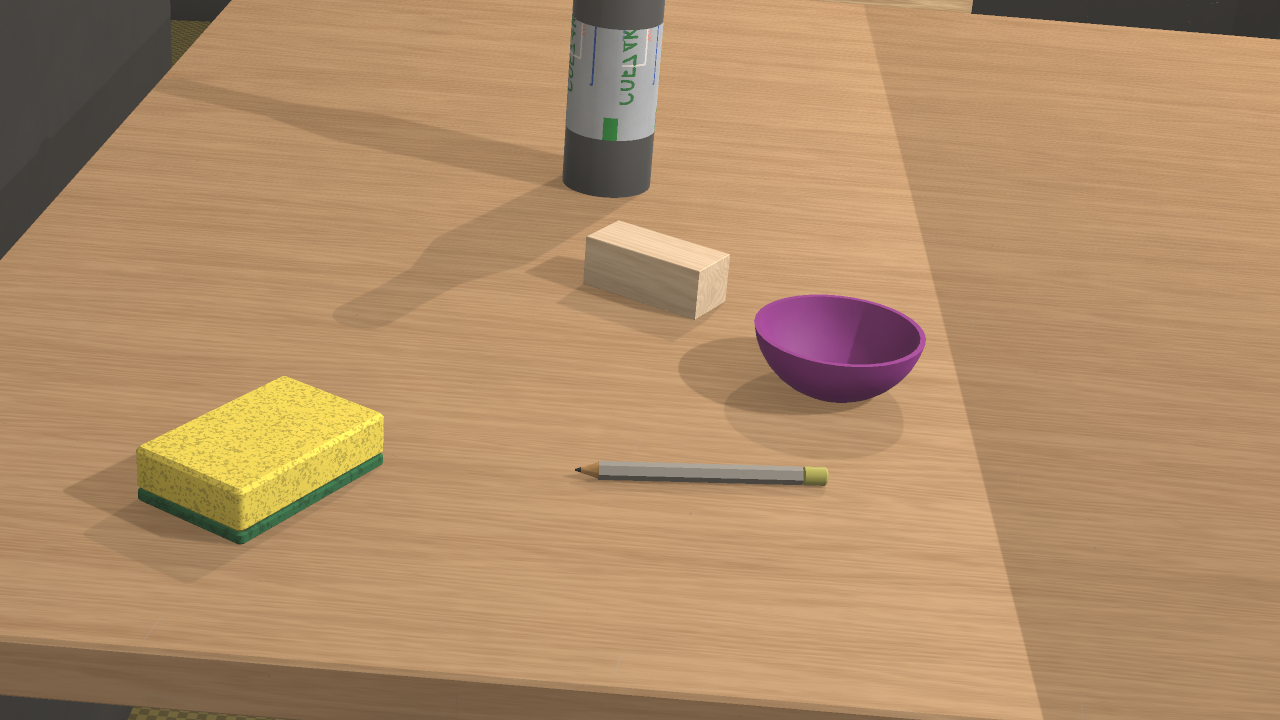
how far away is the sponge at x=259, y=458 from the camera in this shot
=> Around 87.4 centimeters
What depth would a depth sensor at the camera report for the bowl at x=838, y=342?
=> Around 107.6 centimeters
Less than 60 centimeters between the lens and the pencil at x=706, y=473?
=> No
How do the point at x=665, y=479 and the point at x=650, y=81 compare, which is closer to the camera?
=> The point at x=665, y=479
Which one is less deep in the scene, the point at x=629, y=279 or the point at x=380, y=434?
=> The point at x=380, y=434
